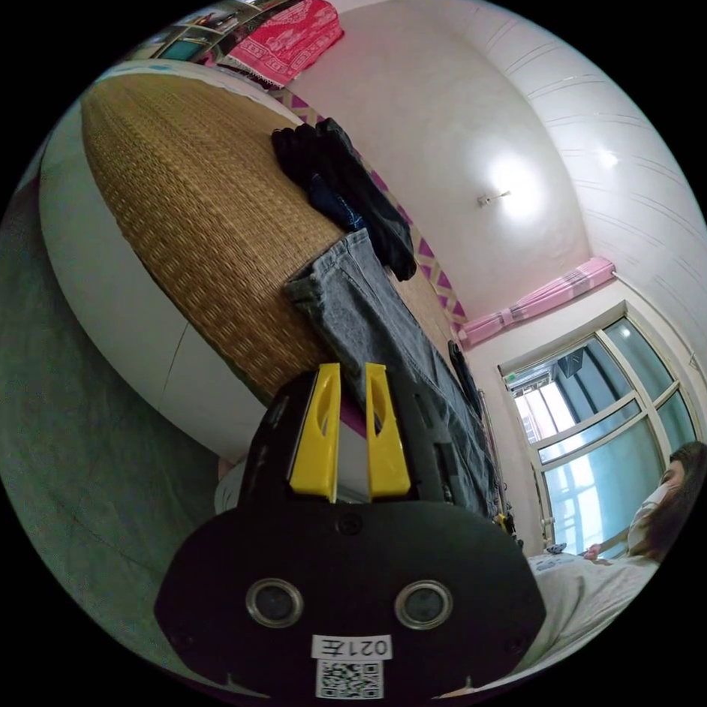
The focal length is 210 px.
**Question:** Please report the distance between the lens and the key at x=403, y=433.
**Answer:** The camera can't see the key from here.

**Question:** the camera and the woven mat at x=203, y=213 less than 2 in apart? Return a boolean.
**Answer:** false

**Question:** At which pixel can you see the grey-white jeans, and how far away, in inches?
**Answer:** x=369, y=326, 12.3 in

